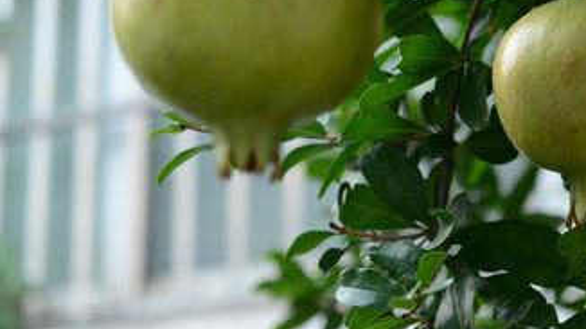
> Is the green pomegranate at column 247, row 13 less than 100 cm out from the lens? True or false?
true
